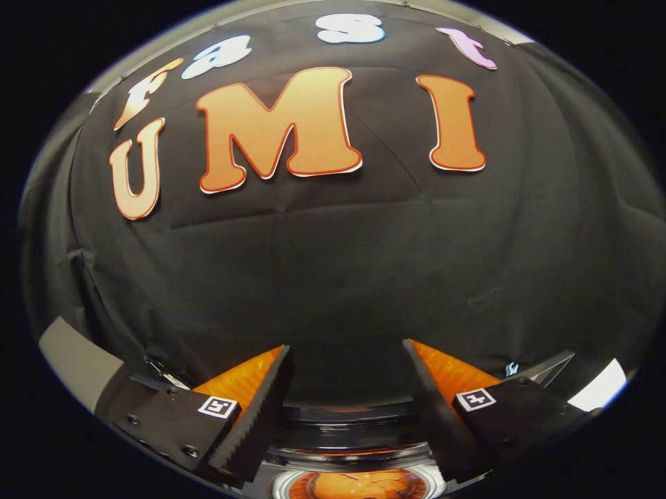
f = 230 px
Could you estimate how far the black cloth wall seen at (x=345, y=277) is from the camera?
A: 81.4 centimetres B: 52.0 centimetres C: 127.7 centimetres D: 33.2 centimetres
B: 52.0 centimetres
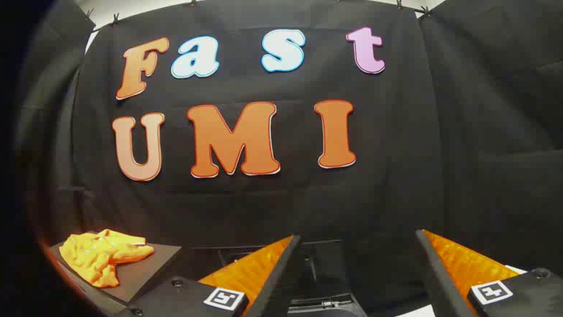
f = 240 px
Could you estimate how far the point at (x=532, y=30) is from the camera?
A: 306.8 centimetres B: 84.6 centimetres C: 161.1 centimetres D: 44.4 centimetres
D: 44.4 centimetres
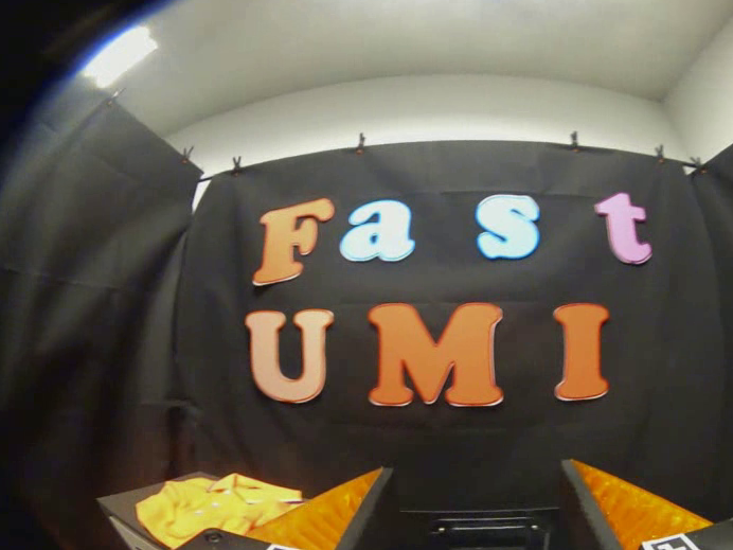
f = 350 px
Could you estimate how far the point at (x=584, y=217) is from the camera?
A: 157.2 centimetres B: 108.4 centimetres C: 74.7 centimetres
B: 108.4 centimetres
